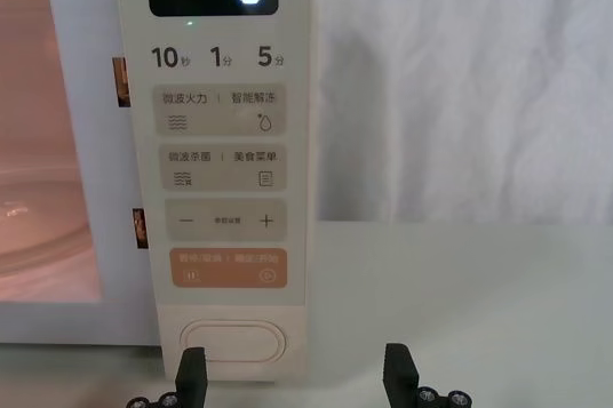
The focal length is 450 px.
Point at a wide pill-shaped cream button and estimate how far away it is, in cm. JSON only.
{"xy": [235, 342], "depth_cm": 24.6}
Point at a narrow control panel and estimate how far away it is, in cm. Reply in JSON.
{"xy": [215, 138], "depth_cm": 20.3}
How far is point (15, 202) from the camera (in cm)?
40.4
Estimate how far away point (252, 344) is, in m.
0.247
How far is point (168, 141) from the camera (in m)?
0.204
